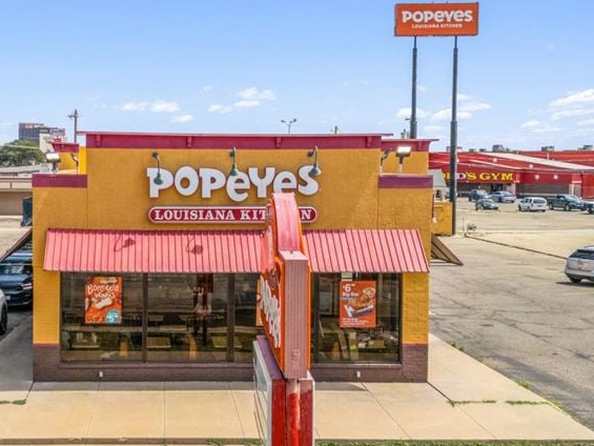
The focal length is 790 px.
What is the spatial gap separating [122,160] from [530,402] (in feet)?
33.0

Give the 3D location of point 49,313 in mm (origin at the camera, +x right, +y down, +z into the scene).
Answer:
(-5420, 1991, 16712)

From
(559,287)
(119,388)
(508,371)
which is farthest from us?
(559,287)

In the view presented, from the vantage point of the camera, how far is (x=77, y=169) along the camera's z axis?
76.8 ft

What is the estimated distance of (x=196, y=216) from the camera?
17500 mm

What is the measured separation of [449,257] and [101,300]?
8672 mm

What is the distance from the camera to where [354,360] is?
59.2ft

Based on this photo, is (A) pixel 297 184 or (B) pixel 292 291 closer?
(B) pixel 292 291

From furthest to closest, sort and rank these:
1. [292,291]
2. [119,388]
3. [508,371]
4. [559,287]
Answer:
1. [559,287]
2. [508,371]
3. [119,388]
4. [292,291]

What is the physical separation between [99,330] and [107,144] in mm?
4155

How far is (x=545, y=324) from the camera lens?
86.7ft

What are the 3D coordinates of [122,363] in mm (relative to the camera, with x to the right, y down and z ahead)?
(-3883, 3131, 17103)

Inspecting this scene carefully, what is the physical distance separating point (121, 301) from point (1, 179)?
6220cm

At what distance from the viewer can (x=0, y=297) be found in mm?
22280

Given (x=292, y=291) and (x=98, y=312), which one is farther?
(x=98, y=312)

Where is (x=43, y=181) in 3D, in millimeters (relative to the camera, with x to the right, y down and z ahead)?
(-5594, -934, 16931)

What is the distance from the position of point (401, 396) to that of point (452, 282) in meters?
19.8

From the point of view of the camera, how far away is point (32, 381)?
16.8 m

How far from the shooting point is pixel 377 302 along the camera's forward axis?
59.2ft

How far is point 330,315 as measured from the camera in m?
17.9

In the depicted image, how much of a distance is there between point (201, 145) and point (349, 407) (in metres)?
6.52

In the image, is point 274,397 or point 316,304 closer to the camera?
point 274,397

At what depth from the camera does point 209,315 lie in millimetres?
17494
